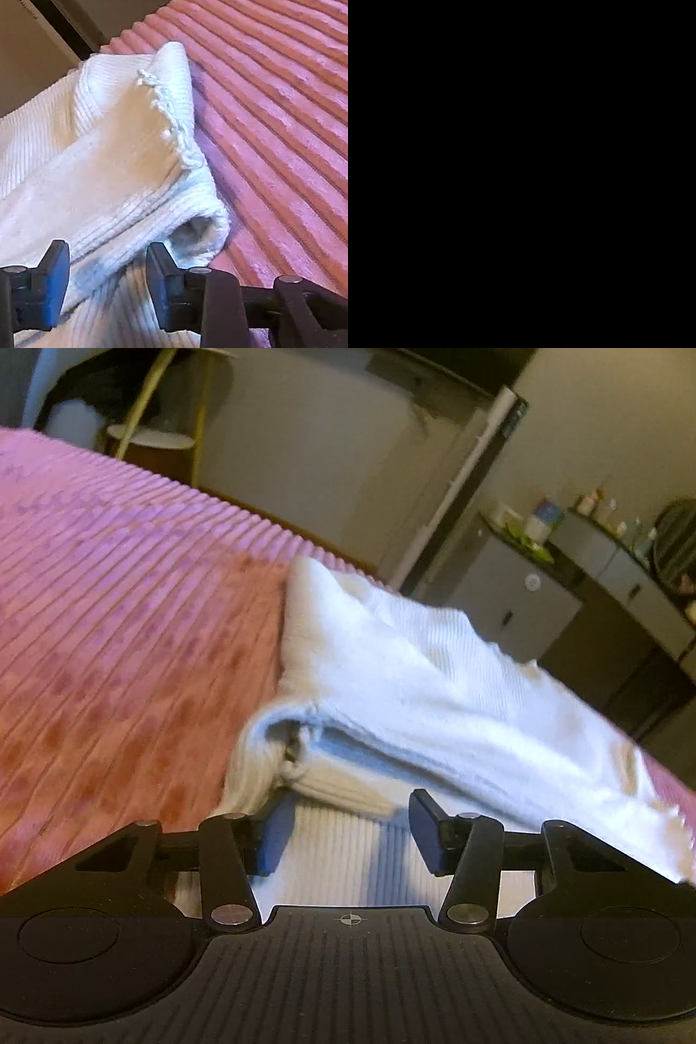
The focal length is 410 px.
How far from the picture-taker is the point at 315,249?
151 mm

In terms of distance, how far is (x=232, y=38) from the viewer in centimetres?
26.4

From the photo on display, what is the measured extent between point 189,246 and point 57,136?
0.540ft

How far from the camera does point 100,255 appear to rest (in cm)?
15.4

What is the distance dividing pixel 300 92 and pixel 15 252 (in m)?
0.172

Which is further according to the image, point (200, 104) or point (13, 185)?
point (13, 185)

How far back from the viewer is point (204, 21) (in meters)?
0.298

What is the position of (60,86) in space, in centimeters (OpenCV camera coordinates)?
(-9.4, -7.3, 33.1)

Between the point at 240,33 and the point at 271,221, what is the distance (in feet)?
0.478

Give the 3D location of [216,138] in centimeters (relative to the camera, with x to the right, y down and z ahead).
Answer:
(2.2, -1.8, 21.4)

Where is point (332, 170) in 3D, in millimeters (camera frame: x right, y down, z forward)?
(67, -1, 166)

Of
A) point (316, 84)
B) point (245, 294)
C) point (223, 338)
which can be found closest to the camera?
point (223, 338)

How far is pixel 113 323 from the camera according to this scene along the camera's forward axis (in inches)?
5.81

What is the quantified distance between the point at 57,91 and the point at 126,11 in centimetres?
90.6

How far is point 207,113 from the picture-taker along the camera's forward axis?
9.08 inches

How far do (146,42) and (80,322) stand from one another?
0.793 ft

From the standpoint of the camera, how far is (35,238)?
20.8 centimetres

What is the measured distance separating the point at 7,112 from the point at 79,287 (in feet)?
5.594

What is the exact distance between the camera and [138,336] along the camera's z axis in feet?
0.463

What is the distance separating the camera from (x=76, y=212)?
0.197 meters

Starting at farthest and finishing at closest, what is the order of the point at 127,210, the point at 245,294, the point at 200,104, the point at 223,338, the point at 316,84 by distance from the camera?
the point at 200,104
the point at 316,84
the point at 127,210
the point at 245,294
the point at 223,338

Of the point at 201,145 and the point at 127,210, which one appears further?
the point at 201,145

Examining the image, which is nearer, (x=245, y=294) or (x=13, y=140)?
(x=245, y=294)
